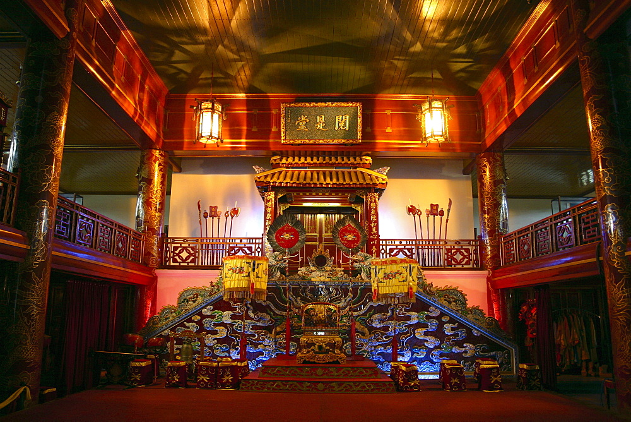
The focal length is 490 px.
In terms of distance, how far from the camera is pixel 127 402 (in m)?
5.79

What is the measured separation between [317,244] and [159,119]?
426 centimetres

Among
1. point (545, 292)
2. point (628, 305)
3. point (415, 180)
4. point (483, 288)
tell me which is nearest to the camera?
point (628, 305)

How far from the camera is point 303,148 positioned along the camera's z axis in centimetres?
1042

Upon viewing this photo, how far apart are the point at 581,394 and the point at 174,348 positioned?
6322 mm

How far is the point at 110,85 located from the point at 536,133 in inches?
322

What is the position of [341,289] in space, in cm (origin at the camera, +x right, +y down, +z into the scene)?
(45, 134, 838)

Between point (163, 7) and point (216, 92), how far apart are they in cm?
303

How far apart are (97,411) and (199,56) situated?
6215 mm

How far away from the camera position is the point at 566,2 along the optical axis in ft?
22.1

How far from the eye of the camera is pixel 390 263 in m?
7.45

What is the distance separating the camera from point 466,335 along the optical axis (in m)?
7.96

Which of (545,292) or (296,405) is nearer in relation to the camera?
(296,405)

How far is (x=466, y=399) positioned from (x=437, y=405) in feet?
2.26

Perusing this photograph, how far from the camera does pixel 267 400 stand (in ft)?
19.0

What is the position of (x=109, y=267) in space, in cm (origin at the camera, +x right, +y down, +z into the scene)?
(-318, 87, 750)

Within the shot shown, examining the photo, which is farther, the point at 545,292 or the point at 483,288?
the point at 483,288

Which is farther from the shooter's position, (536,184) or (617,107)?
(536,184)

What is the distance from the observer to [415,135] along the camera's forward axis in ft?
33.9

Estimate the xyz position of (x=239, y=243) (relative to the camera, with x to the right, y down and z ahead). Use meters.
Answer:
(-1.56, 0.67, 9.97)

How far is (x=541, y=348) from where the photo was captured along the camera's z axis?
7691mm

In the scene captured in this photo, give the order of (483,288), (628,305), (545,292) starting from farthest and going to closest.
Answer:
(483,288) → (545,292) → (628,305)

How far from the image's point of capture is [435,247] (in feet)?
33.9
